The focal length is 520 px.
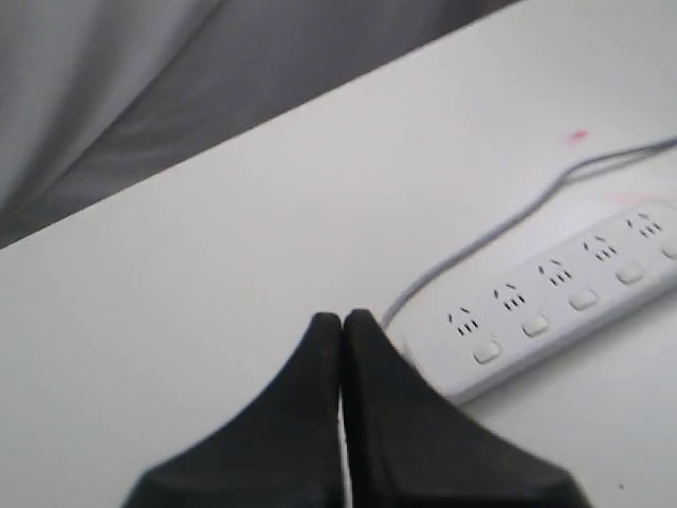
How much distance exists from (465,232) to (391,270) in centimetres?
8.0

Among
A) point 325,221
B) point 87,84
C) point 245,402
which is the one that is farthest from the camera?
point 87,84

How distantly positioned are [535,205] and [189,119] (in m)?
0.881

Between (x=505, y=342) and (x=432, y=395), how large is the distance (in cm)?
32.3

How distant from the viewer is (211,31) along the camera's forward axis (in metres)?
1.063

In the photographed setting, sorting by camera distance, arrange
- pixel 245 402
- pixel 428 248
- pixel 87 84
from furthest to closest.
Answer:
pixel 87 84, pixel 428 248, pixel 245 402

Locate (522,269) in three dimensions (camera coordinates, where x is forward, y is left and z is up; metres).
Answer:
(0.421, -0.149, -0.031)

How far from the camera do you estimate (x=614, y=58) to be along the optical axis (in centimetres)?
60.5

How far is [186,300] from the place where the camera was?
0.532m

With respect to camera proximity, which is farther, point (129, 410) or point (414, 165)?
point (414, 165)

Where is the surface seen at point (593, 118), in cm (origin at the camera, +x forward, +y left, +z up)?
(55.1, -27.0, 11.8)

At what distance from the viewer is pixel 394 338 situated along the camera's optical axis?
0.443m

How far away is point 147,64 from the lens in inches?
41.07

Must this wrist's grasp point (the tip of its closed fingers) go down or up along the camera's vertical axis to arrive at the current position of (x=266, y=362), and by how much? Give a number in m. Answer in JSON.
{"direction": "down", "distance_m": 0.084}

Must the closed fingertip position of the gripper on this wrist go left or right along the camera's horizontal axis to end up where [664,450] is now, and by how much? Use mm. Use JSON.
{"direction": "right", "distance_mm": 211}

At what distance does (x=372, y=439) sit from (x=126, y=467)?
43.5 centimetres

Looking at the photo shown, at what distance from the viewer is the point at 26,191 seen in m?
1.086

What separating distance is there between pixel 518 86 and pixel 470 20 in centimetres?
83.3

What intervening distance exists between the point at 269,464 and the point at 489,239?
1.465 feet

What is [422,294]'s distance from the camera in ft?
1.515

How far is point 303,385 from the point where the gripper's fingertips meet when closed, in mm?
34

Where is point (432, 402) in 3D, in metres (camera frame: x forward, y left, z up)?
(0.082, -0.015, -0.027)

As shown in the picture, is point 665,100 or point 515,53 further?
point 515,53

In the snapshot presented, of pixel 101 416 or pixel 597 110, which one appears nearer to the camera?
pixel 101 416

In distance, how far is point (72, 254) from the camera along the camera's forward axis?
2.052 ft

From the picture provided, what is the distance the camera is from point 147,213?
64.0 cm

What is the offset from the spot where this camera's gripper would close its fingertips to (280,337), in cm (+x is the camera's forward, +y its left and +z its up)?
(35.4, 5.2, -6.5)
